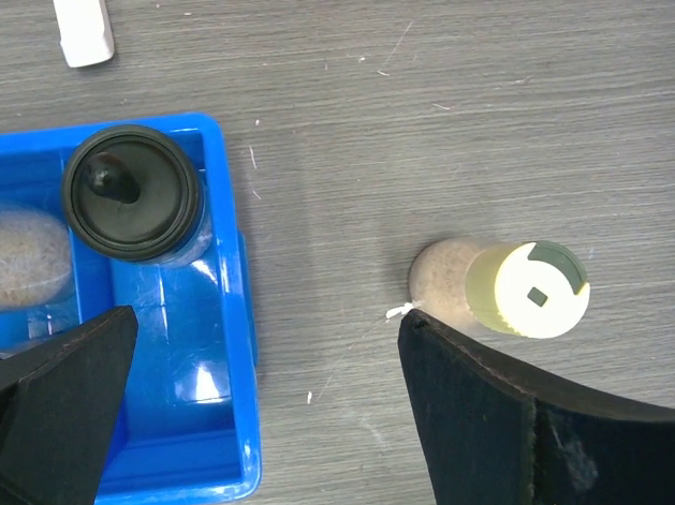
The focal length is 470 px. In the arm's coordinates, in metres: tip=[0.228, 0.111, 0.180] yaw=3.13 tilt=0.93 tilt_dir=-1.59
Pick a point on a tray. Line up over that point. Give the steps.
Tray: at (185, 461)
Where the gripper would land: (264, 302)
Gap right in the image ~ -0.045 m
Gap up in the image ~ -0.090 m
Image right, in the arm's axes = (cos(yaw), sin(yaw)) = (cos(3.13), sin(3.13)) = (-1.000, 0.012)
Image up, in the arm's axes = (-sin(yaw), cos(yaw)) = (-0.012, -1.000)
Move = gap right * image right + gap up * image up = -0.045 * (-1.000, 0.012) + (-0.090) * (-0.012, -1.000) = (0.046, 0.089) m
New position = tip + move = (0.228, 0.111) + (0.046, 0.089) = (0.274, 0.200) m
Length of the move = sqrt(0.046**2 + 0.089**2) = 0.100 m
Lined up to begin with (within 0.02 m)? 0.100 >= 0.02, so no
